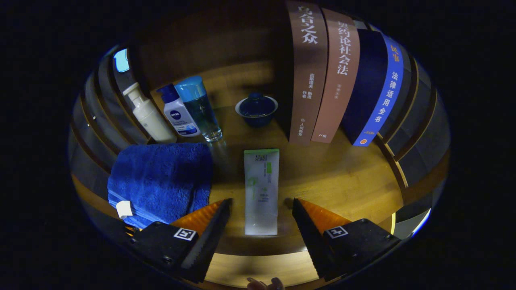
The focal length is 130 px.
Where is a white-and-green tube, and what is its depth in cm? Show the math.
Pixel: (261, 189)
Edges: (245, 192), (278, 192)
Span in the image = 278 − 245 = 33 px
Actual span ≈ 4.4 cm
Distance = focal length × actual span ÷ span in the image = 130 × 4.4 ÷ 33 = 17.3 cm
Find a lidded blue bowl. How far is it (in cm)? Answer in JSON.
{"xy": [256, 108], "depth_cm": 20.4}
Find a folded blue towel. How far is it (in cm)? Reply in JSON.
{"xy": [161, 177], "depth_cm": 12.3}
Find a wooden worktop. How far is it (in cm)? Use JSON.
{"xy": [342, 177], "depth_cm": 16.5}
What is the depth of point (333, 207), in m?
0.140
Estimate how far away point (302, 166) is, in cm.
18.6
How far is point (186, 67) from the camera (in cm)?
20.5
